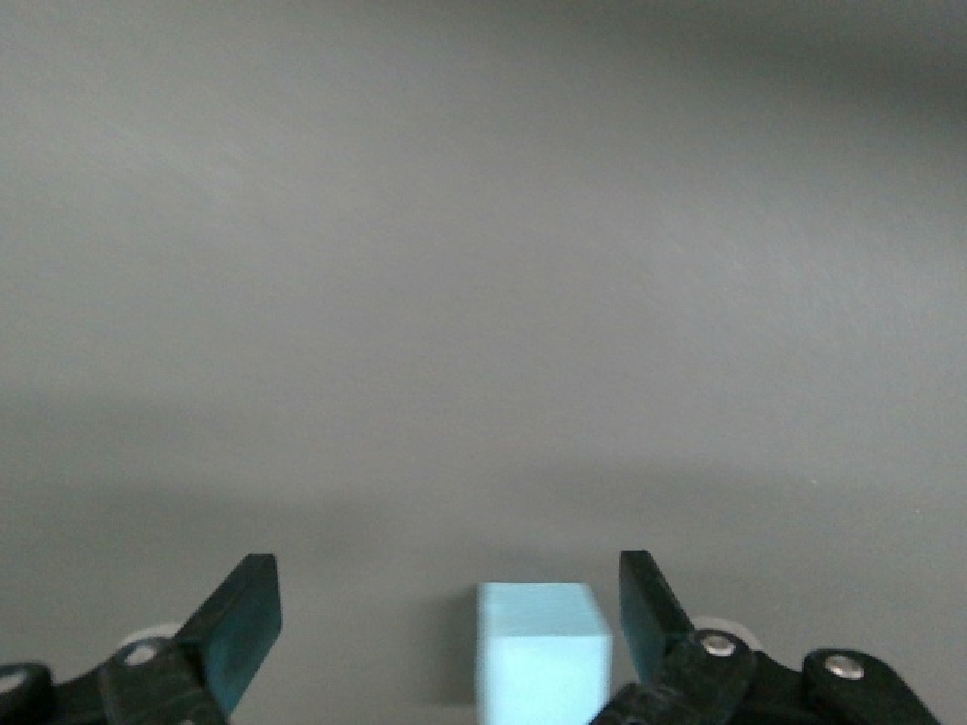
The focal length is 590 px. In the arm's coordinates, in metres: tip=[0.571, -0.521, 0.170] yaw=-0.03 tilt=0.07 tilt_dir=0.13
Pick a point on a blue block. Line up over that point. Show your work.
Blue block: at (544, 653)
Where the gripper would land: (449, 456)
Offset right in the picture ≈ 0.045 m
Offset up in the picture ≈ -0.089 m
Picture right, in the arm's axes = (cos(yaw), sin(yaw)) = (cos(-0.03), sin(-0.03)) = (1.000, -0.030)
Picture up, in the arm's axes = (-sin(yaw), cos(yaw)) = (0.030, 1.000)
Move = offset right × picture right + offset up × picture up = 0.045 × (1.000, -0.030) + (-0.089) × (0.030, 1.000) = (0.042, -0.090) m
New position = tip + move = (0.571, -0.521) + (0.042, -0.090) = (0.613, -0.611) m
Distance to move = √(0.042² + (-0.090)²) = 0.099 m
Lined up to begin with (within 0.02 m)? 0.099 ≥ 0.02, so no
